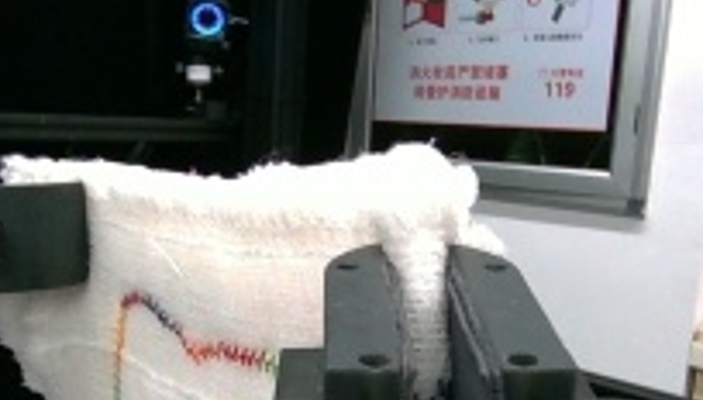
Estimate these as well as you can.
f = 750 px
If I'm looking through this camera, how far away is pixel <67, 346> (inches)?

7.6 inches or so.

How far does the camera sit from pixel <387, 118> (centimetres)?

Around 155.2 centimetres.

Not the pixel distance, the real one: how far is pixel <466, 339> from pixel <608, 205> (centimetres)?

About 125.8 centimetres.

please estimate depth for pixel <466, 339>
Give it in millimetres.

Close to 85 millimetres.

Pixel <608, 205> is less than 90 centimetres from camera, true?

no

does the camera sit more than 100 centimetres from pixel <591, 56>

yes

